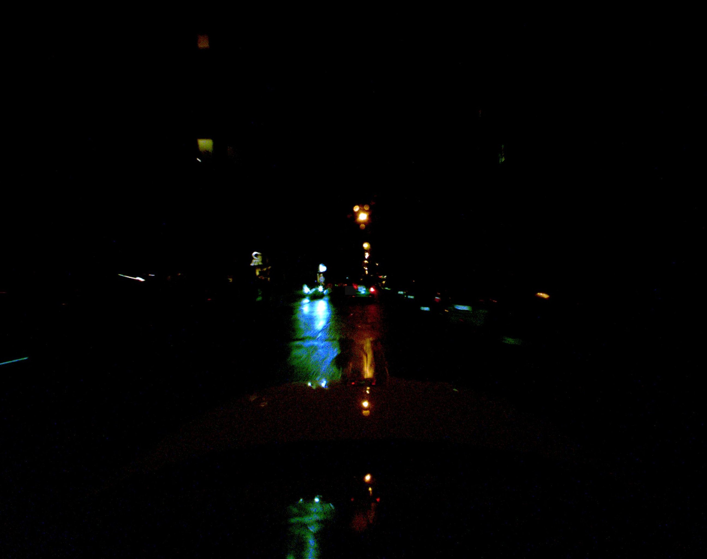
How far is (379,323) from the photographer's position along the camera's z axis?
31.4 ft

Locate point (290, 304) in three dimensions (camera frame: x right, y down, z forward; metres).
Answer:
(-4.48, 1.74, 17.40)

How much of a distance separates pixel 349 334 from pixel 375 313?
4.96 metres

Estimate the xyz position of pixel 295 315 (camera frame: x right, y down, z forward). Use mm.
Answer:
(-2841, 1657, 11963)

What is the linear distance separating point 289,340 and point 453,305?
4.55m

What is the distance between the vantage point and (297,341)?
7226mm

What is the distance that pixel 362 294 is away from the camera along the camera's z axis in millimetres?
19029

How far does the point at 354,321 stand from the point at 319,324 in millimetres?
1566

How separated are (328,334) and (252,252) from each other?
13058 millimetres

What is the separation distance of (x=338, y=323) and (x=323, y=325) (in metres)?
0.67

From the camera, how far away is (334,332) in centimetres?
825

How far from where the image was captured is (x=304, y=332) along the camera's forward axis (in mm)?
8187

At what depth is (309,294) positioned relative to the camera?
25555mm

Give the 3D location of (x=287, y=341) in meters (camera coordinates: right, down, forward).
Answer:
(-1.92, 1.71, 7.18)

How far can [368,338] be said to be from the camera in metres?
7.56

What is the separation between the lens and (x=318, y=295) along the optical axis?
2577cm

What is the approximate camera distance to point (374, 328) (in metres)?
8.76

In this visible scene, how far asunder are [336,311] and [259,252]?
8314mm
